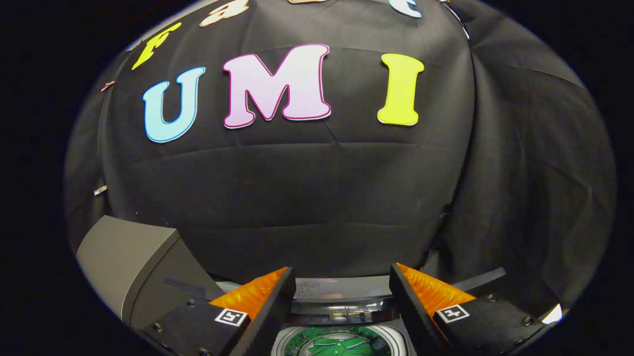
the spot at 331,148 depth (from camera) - 603 millimeters
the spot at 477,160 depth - 543 millimeters
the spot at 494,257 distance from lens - 428 millimeters
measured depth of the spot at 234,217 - 677 millimeters
